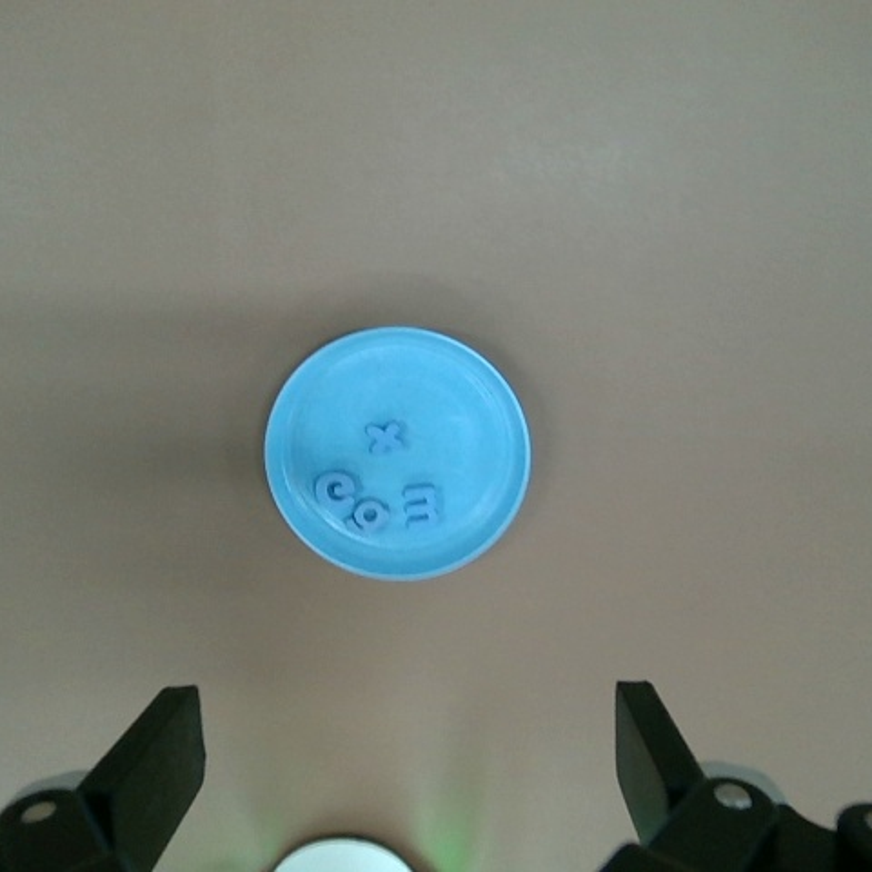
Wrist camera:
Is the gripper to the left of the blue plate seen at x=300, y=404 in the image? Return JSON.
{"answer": false}
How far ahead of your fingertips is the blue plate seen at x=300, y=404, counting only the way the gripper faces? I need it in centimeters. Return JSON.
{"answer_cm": 36.7}
